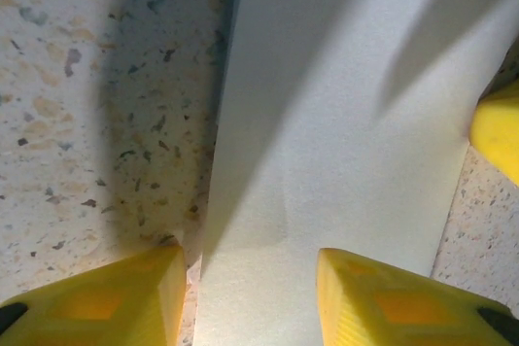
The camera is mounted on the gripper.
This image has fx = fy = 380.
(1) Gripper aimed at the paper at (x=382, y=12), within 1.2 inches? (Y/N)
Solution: N.
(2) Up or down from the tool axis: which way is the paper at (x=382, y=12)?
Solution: Move up.
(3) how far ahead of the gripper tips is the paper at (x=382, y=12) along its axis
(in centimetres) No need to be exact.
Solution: Close to 3 centimetres.
